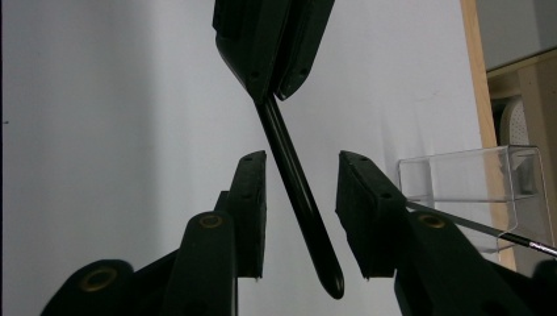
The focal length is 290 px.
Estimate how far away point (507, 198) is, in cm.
21.8
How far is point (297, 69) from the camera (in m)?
0.090
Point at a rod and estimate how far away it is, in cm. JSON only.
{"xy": [310, 221], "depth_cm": 8.7}
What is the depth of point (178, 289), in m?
0.048
